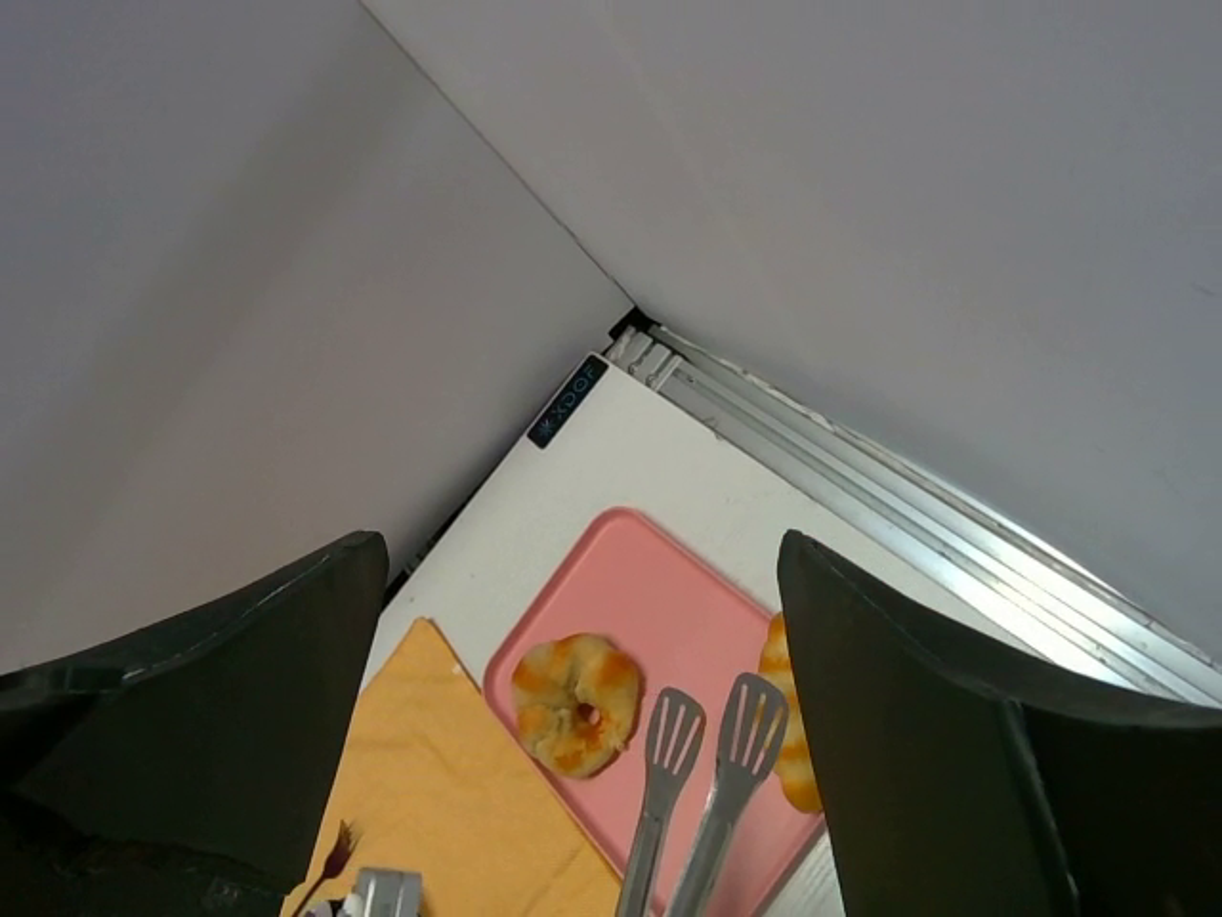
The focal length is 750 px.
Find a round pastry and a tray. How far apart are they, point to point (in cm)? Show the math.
Round pastry: pixel (575, 682), depth: about 60.8 cm
Tray: pixel (631, 587), depth: about 65.3 cm
Gap across the image: about 8.5 cm
Depth gap = 65.3 - 60.8 = 4.5 cm
Distance = sqrt(gap across the image^2 + depth gap^2) = sqrt(8.5^2 + 4.5^2) = 9.6 cm
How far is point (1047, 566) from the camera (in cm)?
50.4
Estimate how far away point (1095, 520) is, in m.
0.443
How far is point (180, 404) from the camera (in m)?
0.576
